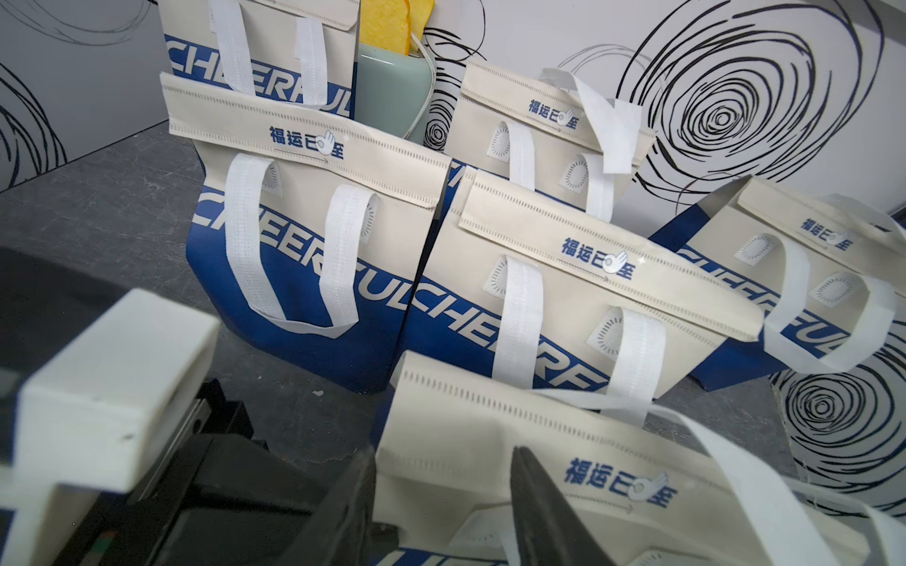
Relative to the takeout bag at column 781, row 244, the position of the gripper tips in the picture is lower.
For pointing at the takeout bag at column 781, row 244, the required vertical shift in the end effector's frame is down.
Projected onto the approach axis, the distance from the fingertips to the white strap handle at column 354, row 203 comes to 141 millimeters.
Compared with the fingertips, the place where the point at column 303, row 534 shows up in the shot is lower.
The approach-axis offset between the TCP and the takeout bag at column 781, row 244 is 249 millimeters.
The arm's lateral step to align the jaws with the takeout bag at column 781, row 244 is 347 millimeters right.
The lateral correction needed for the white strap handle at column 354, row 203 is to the left.
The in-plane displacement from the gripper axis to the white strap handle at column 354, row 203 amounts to 60 millimeters left and 39 millimeters up.
